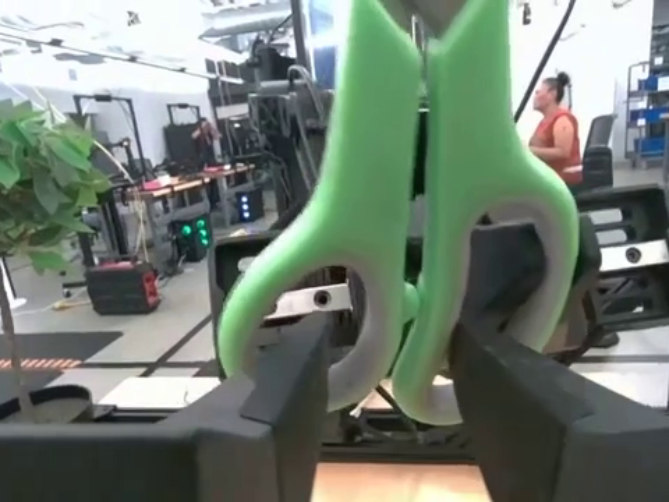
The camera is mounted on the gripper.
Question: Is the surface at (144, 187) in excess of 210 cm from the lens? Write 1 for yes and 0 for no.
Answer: 1

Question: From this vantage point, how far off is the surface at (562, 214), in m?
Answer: about 0.084 m

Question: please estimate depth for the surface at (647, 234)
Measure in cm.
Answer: about 17.8 cm

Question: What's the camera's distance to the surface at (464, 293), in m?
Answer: about 0.095 m

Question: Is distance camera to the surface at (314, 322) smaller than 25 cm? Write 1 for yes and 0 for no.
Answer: 1

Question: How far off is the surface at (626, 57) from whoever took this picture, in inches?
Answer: about 161.8 in

